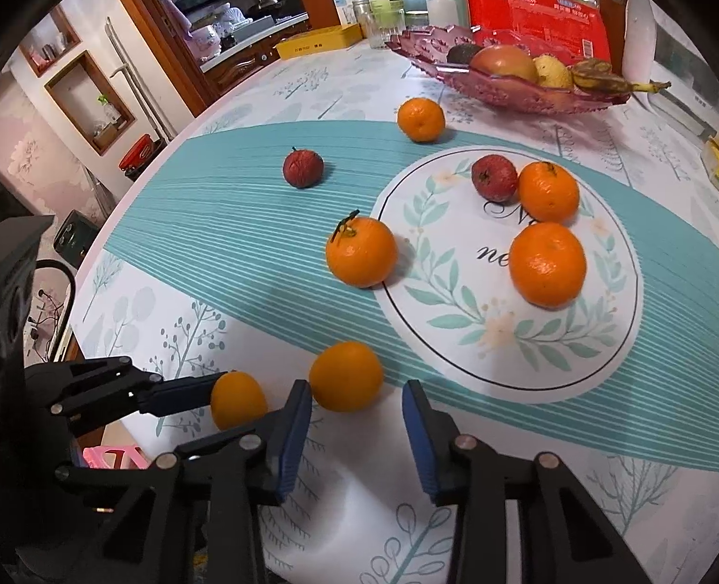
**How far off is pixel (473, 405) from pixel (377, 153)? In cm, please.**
21 centimeters

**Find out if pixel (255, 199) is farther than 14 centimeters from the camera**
yes

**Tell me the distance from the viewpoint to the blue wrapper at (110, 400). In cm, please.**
not in this picture

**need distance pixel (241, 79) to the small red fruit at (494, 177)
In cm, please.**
159 centimeters

